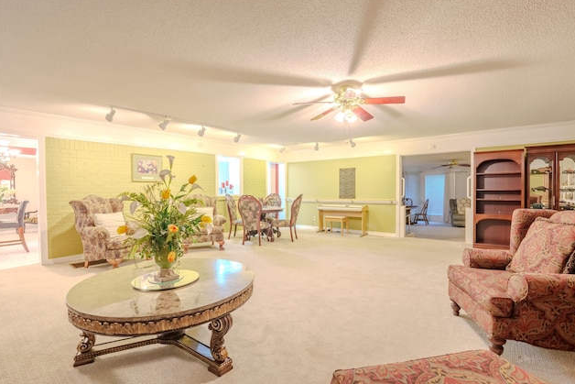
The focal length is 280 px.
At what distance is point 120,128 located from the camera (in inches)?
209

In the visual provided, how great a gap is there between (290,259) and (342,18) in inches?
141

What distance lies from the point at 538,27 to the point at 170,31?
2.83m

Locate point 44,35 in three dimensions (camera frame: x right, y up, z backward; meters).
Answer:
(-1.93, 1.24, -2.21)

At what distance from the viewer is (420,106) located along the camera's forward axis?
13.5 ft

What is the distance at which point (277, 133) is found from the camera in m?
6.08

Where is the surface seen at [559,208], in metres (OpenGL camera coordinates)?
(4.90, -0.30, -4.98)

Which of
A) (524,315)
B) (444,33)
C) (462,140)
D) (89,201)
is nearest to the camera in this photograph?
(524,315)

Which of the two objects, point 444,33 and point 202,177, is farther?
point 202,177

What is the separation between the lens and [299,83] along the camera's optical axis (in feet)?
10.5

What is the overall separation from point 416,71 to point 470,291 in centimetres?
216

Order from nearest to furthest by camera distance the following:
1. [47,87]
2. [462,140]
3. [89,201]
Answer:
[47,87] < [89,201] < [462,140]

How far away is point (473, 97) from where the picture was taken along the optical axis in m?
3.71

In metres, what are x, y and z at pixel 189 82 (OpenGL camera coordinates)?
(-1.12, 1.26, -3.19)

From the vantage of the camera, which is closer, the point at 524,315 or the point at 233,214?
the point at 524,315

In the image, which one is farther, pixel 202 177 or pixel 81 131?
pixel 202 177

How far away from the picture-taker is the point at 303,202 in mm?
8648

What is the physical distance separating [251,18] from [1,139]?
25.6 feet

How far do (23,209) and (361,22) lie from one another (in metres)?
6.83

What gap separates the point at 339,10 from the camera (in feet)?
6.23

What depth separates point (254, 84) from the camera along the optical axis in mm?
3259

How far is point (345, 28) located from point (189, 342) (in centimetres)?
262

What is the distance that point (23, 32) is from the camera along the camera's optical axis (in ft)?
7.09
